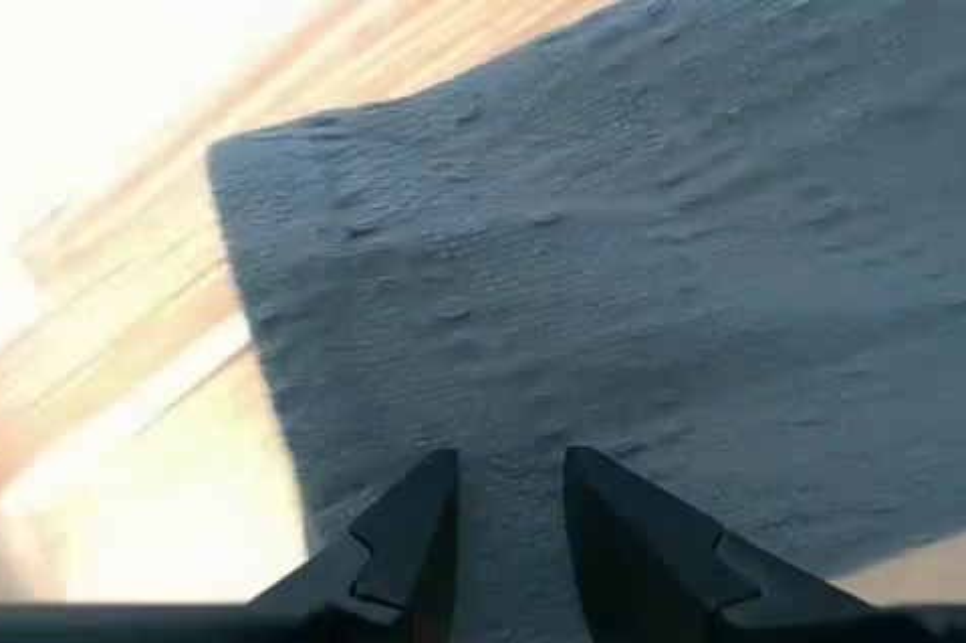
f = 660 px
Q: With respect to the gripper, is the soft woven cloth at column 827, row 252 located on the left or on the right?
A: right
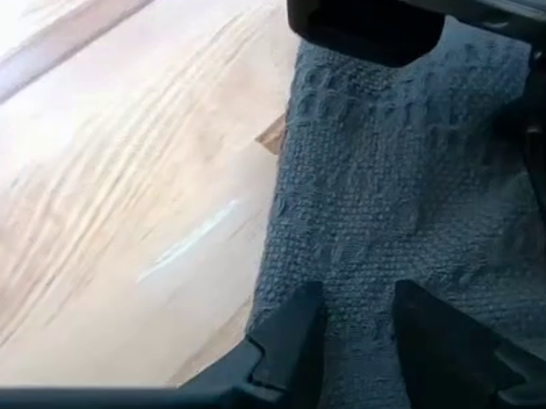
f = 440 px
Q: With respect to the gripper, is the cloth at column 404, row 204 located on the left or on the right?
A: right
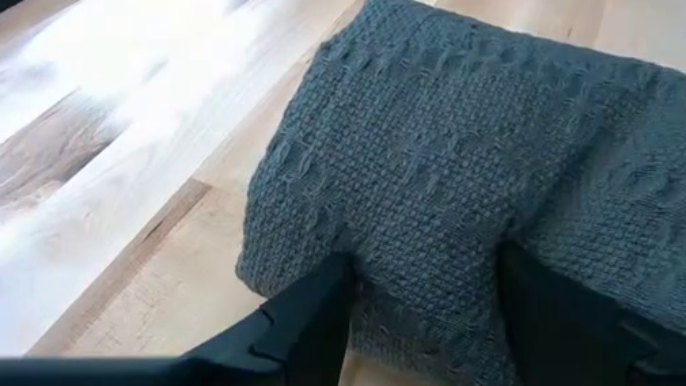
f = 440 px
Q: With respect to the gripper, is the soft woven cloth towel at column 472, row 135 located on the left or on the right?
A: right
